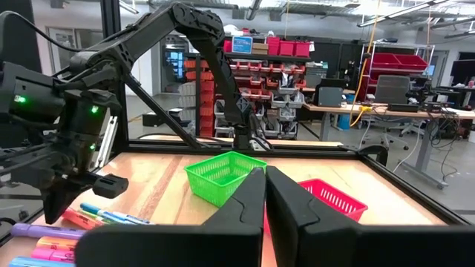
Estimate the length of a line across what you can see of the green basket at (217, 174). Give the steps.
Real size ≈ 16.7 cm
Edges: (192, 190), (266, 164)
Size in the image = √((266 - 192)² + (190 - 164)²) = 78 px
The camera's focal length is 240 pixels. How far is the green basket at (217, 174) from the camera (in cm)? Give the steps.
Depth = focal length × real size / size in the image = 240 × 16.7 / 78 = 51.4 cm
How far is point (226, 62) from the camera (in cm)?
59.5
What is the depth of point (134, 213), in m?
0.421
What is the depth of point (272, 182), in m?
0.086
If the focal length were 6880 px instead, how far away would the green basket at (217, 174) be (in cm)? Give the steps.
Depth = focal length × real size / size in the image = 6880 × 16.7 / 78 = 1473.0 cm
